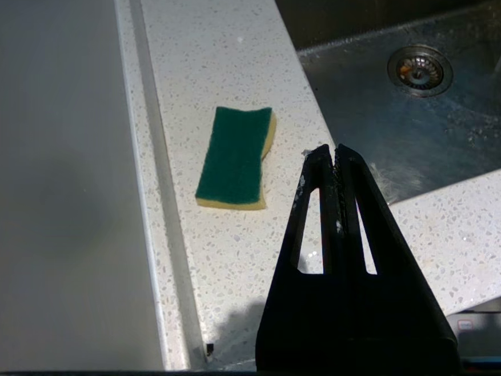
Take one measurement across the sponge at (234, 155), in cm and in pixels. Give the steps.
Physical size ~ 5.9 cm
Opposite edges: (207, 152), (263, 160)
Size in pixels = sqrt((263 - 207)**2 + (160 - 152)**2) = 57 px
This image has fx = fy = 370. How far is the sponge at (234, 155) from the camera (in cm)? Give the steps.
Distance = focal length * physical size / size in pixels = 370 * 5.9 / 57 = 38.3 cm
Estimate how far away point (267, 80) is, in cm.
42.2
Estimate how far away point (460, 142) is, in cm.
59.9
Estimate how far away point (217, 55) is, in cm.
44.4
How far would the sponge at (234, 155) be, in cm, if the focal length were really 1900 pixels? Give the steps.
Distance = focal length * physical size / size in pixels = 1900 * 5.9 / 57 = 196.7 cm
